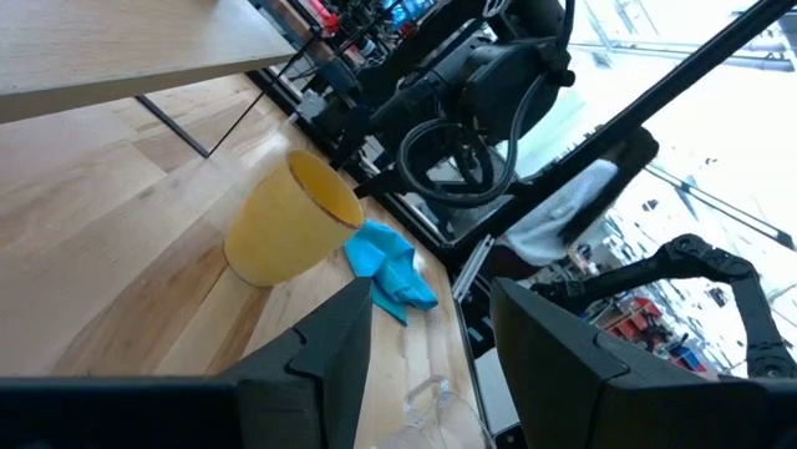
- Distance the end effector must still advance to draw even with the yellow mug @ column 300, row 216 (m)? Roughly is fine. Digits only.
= 0.18
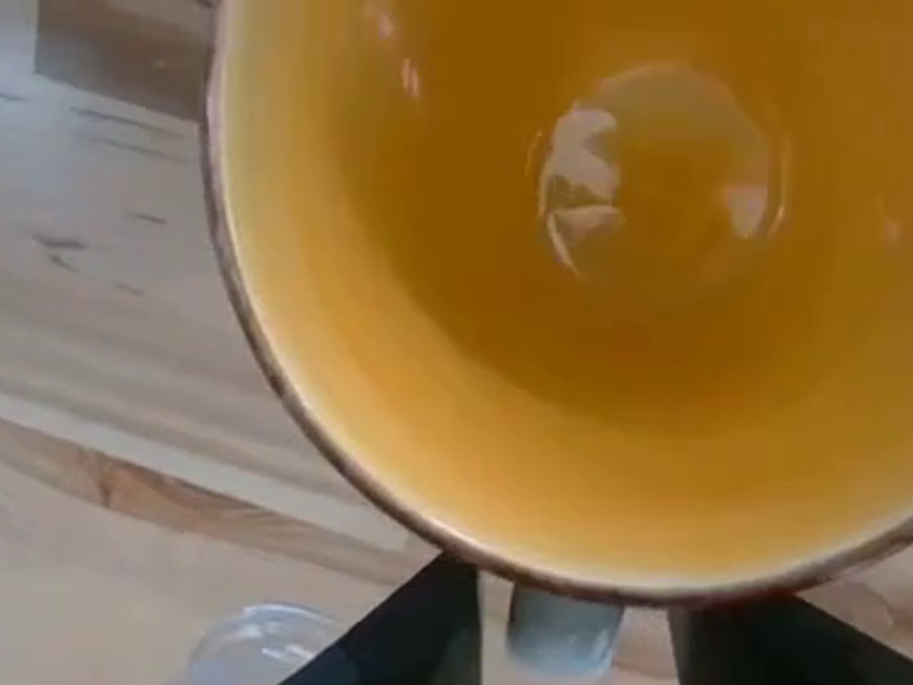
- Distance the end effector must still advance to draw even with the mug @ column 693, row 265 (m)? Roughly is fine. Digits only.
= 0.06
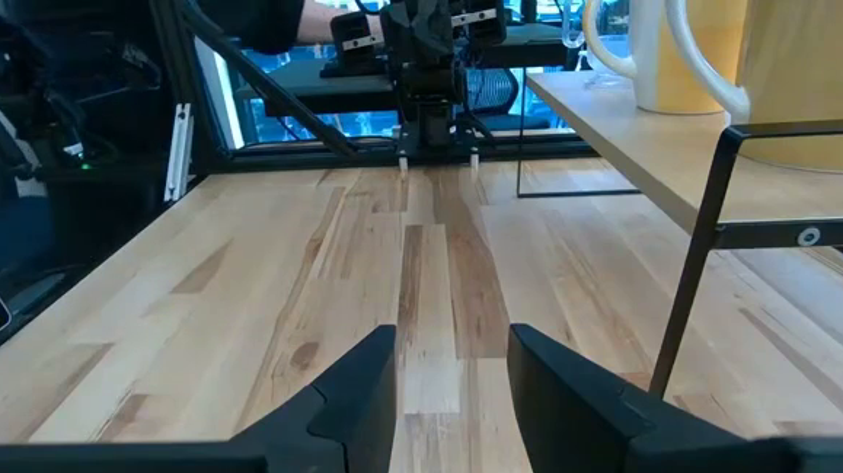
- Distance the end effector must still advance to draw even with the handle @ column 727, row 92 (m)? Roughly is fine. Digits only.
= 0.14
